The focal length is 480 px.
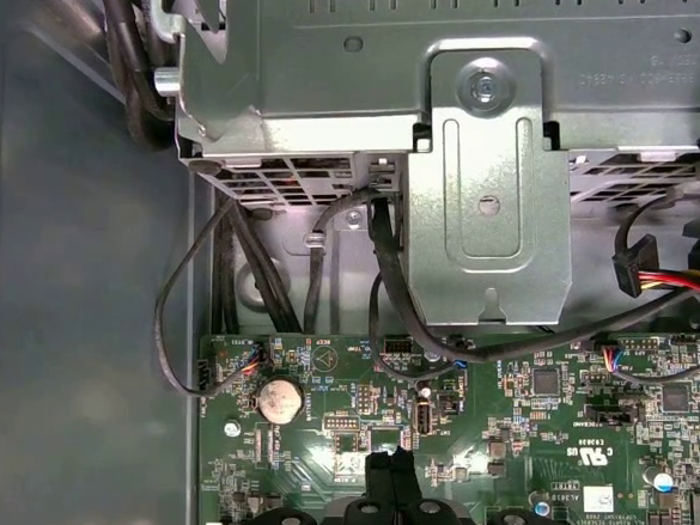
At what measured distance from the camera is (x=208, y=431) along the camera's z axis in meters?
0.223

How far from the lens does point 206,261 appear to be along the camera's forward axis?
0.236 metres

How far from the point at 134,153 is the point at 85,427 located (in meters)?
0.095

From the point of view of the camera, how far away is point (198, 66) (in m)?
0.096

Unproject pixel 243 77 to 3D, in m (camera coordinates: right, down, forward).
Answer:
(-0.029, -0.050, 0.128)

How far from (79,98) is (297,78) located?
0.212ft

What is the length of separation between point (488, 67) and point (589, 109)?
0.109ft

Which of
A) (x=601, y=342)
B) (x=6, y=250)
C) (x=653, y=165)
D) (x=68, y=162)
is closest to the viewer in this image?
(x=6, y=250)

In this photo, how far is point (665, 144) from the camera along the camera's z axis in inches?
5.67

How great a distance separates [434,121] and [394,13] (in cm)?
3.6

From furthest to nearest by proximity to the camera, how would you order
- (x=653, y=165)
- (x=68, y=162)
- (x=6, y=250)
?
1. (x=653, y=165)
2. (x=68, y=162)
3. (x=6, y=250)

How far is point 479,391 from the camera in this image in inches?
8.59

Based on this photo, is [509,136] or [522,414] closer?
[509,136]

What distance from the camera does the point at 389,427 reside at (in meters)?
0.219

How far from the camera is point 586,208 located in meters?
0.237

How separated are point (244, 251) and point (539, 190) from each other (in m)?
0.145

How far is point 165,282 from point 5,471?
0.097 meters

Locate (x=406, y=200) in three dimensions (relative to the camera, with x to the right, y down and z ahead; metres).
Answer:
(0.017, -0.019, 0.148)

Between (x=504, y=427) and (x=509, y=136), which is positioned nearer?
(x=509, y=136)

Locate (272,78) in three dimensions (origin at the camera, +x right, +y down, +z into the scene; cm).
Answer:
(-2.4, -5.7, 14.8)

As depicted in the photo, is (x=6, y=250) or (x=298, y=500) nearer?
(x=6, y=250)

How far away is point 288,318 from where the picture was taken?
235 millimetres

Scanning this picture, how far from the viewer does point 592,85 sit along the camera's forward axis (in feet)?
0.473
